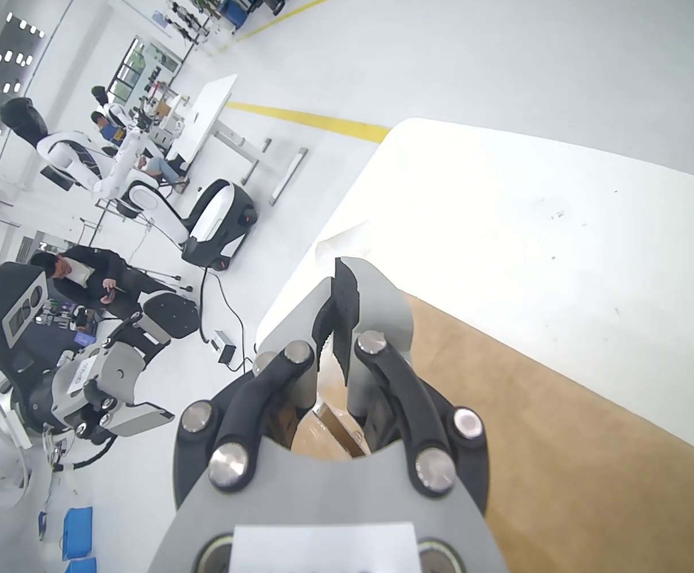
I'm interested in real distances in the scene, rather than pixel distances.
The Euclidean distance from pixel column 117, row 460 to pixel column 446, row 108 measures 367 centimeters.
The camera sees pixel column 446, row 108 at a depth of 125 centimeters.
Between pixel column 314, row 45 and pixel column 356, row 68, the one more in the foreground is pixel column 356, row 68.
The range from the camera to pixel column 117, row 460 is 229 centimeters.
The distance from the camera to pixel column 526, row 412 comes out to 16 centimeters.
